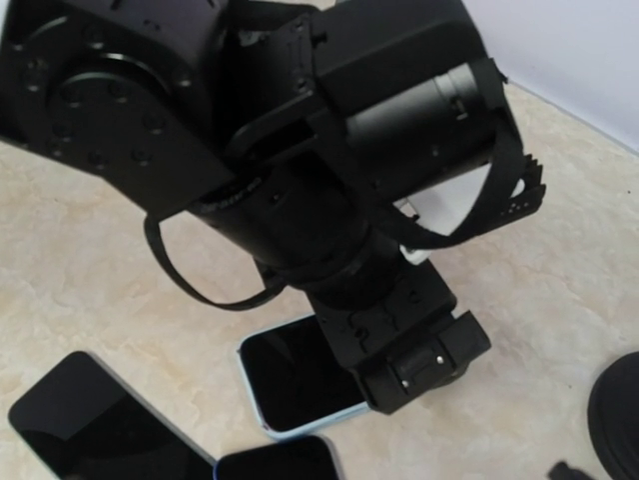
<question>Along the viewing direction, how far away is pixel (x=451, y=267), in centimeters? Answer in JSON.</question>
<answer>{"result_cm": 38.7}</answer>
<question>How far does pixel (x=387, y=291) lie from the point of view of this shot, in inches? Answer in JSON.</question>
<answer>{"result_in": 9.8}</answer>
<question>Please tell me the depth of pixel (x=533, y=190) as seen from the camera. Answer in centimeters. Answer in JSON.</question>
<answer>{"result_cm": 25.2}</answer>
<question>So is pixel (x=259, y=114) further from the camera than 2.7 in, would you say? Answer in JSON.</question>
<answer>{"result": true}</answer>
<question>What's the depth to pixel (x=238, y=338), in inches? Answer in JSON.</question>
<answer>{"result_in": 13.6}</answer>
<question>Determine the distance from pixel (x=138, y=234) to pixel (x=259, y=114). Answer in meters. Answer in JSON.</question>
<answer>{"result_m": 0.273}</answer>
